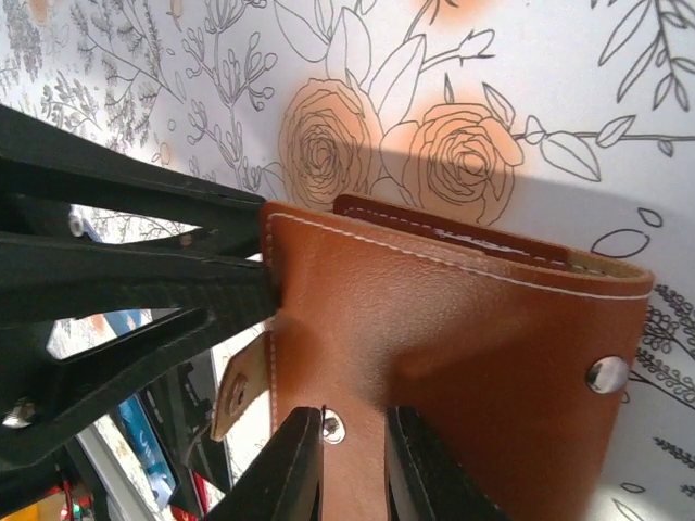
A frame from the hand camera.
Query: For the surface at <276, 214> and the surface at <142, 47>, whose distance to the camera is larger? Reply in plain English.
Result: Looking at the surface at <276, 214> and the surface at <142, 47>, the one further back is the surface at <142, 47>.
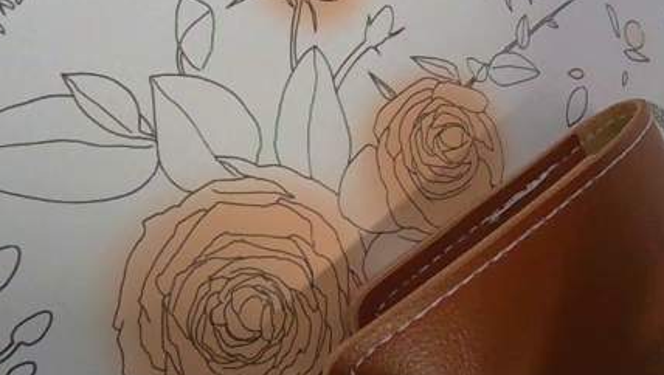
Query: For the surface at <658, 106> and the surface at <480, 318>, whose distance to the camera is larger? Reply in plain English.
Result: Looking at the surface at <658, 106> and the surface at <480, 318>, the one further back is the surface at <658, 106>.
